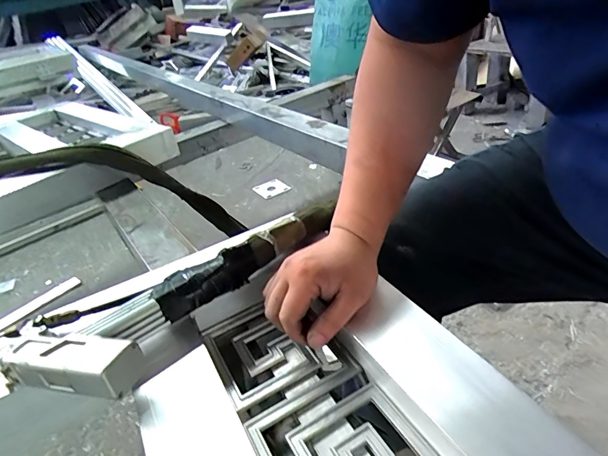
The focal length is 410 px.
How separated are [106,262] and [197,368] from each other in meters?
1.212

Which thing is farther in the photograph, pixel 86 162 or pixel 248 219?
pixel 248 219

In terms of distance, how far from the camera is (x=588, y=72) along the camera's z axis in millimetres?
235

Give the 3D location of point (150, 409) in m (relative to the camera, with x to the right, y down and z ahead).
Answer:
(-0.126, 0.149, 0.339)

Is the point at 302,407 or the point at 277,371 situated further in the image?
the point at 277,371

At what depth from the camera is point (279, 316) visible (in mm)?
374

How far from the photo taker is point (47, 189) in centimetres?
86.0

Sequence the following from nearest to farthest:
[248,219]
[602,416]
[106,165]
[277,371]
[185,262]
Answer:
[277,371], [185,262], [602,416], [106,165], [248,219]

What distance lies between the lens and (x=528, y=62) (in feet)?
0.925

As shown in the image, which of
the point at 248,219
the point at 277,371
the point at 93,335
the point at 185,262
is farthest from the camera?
the point at 248,219

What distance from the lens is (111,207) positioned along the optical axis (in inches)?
33.52

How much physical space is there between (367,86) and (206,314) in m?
0.294

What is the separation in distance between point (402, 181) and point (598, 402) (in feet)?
2.253

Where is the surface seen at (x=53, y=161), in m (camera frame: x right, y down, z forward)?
(-0.515, -0.136, 0.854)

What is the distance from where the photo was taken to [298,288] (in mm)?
371

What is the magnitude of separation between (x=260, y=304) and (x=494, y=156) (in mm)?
327

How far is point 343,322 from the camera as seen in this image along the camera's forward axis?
378 millimetres

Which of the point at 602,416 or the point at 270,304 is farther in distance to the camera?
the point at 602,416

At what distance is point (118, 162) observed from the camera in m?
0.936

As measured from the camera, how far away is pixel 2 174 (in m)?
0.843

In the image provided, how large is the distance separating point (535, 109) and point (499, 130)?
172mm

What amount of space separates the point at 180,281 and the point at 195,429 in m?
0.137

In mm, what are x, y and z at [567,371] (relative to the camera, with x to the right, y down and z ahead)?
(542, 295, 851)
